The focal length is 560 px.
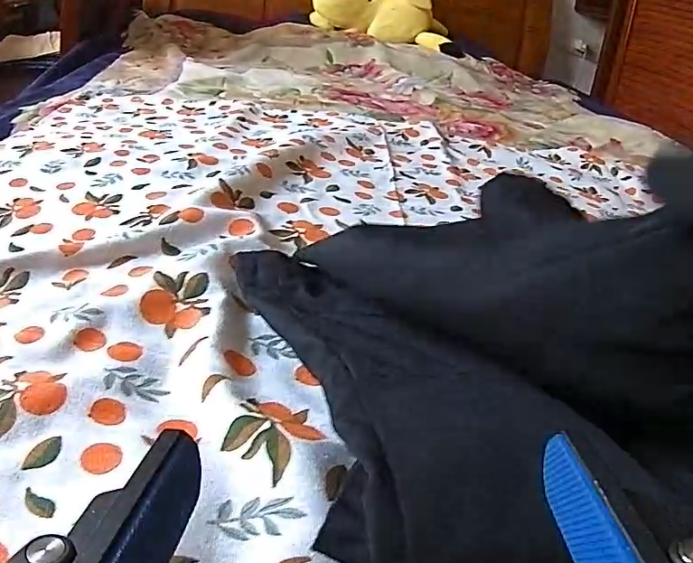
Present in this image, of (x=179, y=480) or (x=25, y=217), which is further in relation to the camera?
(x=25, y=217)

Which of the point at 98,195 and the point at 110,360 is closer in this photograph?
the point at 110,360

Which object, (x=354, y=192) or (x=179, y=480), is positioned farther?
(x=354, y=192)

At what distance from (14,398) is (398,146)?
607mm

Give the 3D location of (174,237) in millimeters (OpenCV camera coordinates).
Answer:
(-123, -32, 388)

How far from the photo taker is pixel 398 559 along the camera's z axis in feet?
0.445

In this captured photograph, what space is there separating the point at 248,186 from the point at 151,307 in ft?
0.650

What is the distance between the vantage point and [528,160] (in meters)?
0.797

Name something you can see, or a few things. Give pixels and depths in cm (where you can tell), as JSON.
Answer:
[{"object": "yellow plush toy", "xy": [376, 3], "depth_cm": 152.3}, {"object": "black garment", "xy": [529, 379]}, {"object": "floral cover", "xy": [367, 79]}]

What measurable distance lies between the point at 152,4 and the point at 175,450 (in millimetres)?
1817

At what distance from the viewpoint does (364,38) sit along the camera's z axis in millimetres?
1486

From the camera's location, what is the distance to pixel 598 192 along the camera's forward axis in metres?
0.722

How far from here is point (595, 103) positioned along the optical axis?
149.9 centimetres

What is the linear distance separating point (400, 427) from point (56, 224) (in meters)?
0.350

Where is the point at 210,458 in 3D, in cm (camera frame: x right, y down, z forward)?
(-5.9, 7.6, 22.8)

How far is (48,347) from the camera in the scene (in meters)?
0.269

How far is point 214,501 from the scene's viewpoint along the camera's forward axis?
0.670ft

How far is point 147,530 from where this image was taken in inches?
3.38
